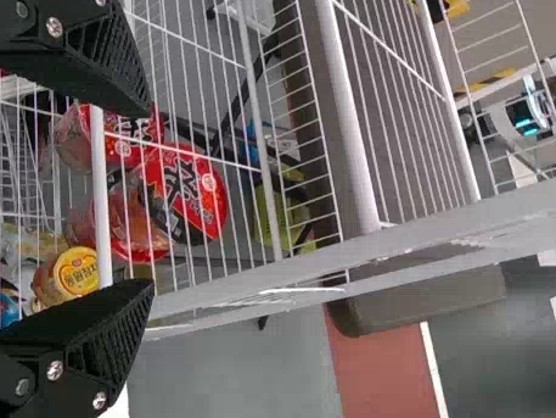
The depth of the spot at pixel (417, 401) exceeds that of the spot at pixel (331, 123) by 193 centimetres.
The depth of the spot at pixel (301, 374) exceeds that of the spot at pixel (73, 137) by 98 centimetres.
The depth of the spot at pixel (343, 358) exceeds that of the spot at pixel (451, 120) by 140 centimetres.
The camera sees the spot at pixel (403, 227) at a depth of 26 centimetres.
The Euclidean distance from the spot at pixel (301, 374) to the spot at pixel (331, 123) measures 151 centimetres.
Measured point to point, the spot at pixel (403, 227) and the spot at pixel (451, 120) are 29 centimetres apart.
The straight-line distance between the spot at pixel (73, 137) and the spot at pixel (417, 401) is 209 centimetres.
